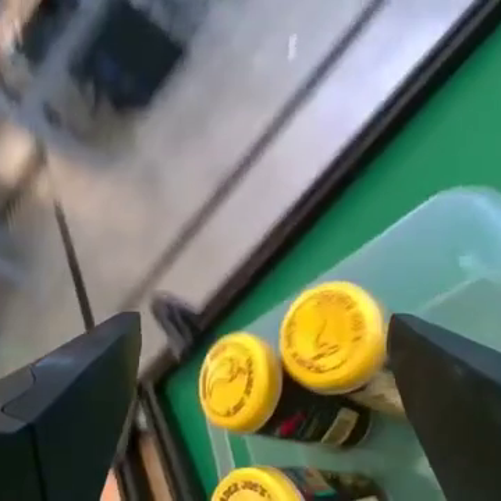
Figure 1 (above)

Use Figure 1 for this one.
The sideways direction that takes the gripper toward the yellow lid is right.
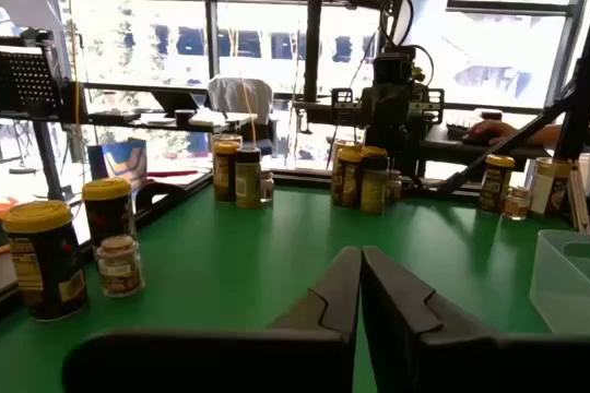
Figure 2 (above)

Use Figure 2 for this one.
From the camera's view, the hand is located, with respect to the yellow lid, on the right.
